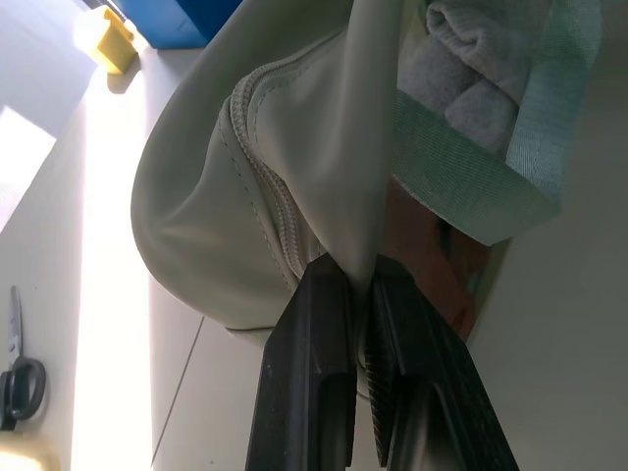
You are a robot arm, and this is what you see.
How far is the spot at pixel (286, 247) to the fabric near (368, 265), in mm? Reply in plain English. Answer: I get 34 millimetres.
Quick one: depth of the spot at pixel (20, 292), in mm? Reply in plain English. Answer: That's 410 millimetres.
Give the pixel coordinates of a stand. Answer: I can't spot any stand.
